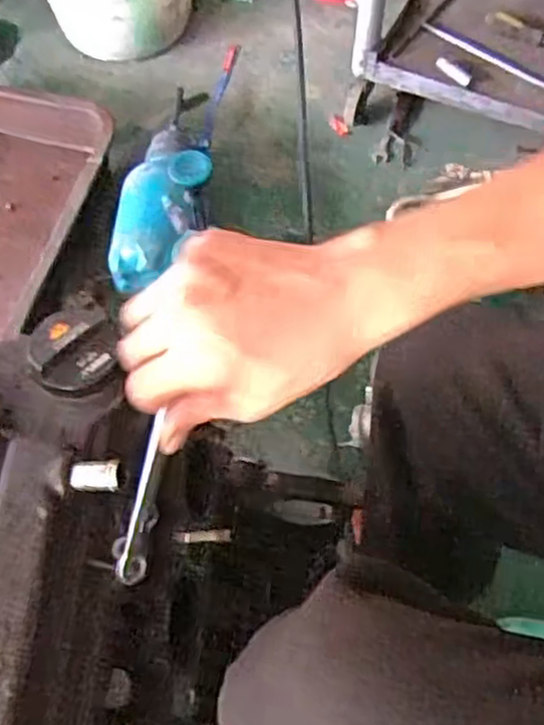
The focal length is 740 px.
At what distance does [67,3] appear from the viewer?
1278 mm

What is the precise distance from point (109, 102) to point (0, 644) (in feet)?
3.89

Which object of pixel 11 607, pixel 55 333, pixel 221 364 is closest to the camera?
pixel 221 364

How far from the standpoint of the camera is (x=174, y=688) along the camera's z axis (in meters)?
0.43

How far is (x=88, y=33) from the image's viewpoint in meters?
1.34

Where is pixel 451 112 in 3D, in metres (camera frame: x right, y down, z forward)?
(0.310, -0.432, 1.269)

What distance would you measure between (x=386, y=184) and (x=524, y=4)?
1.275 ft

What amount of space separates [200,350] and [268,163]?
1051 mm

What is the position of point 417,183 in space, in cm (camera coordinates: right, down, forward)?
(25.5, -31.6, 129.0)

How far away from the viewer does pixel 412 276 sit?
31.9cm

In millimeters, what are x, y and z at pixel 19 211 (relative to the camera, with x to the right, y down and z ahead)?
(-423, -254, 1234)

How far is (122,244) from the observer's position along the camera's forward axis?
1.04m

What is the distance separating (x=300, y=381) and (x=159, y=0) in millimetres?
1199

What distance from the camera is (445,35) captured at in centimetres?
125.2

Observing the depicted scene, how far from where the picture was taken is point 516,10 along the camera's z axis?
4.154 feet

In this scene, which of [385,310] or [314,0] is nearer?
[385,310]

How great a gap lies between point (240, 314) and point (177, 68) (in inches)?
48.24

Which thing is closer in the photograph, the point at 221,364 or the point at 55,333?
the point at 221,364

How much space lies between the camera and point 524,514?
1.768ft

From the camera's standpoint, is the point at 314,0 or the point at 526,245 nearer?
the point at 526,245

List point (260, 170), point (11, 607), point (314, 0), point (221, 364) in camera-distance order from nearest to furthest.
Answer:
point (221, 364), point (11, 607), point (260, 170), point (314, 0)

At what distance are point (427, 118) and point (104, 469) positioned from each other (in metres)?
1.08

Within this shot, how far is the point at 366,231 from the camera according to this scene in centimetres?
33.2
